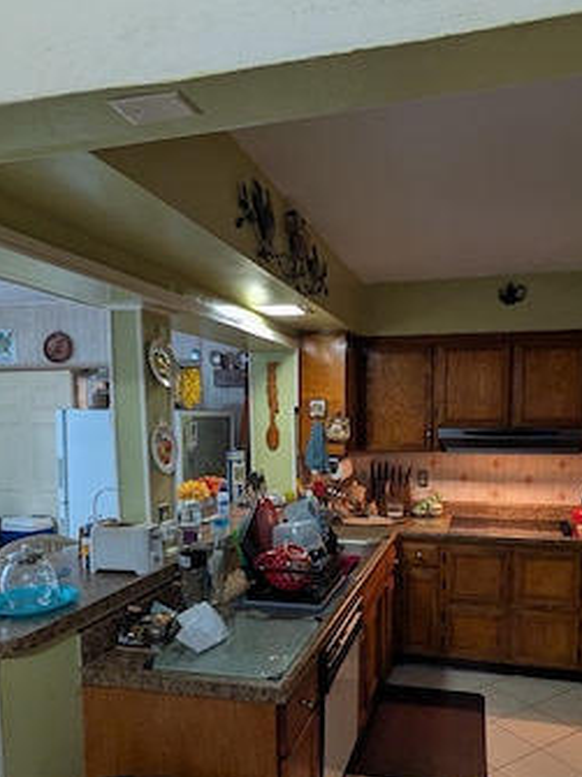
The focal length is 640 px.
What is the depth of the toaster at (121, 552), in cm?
219.3
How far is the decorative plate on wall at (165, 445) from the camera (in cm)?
281.2
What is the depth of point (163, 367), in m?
2.723
